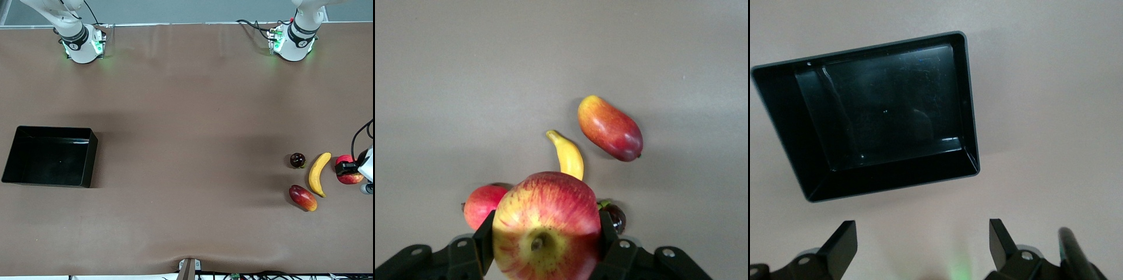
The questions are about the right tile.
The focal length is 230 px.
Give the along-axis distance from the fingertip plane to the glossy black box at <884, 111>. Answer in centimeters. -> 31 cm
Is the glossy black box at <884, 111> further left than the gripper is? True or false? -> true
